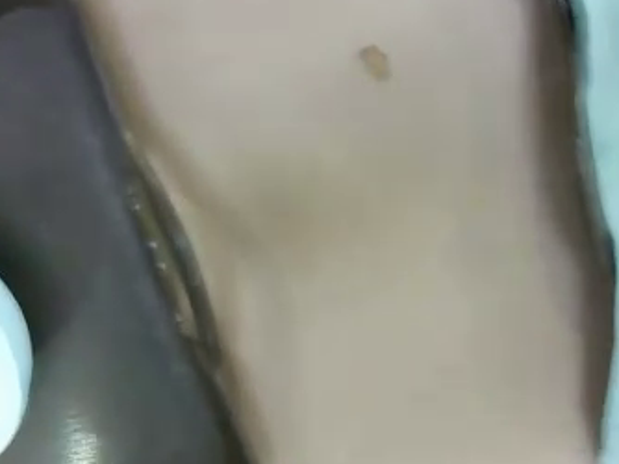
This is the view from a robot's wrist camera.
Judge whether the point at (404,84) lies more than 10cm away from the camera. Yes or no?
Yes
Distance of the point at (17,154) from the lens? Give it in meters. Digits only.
0.287
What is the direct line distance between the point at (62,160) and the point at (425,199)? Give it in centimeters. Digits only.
15.9
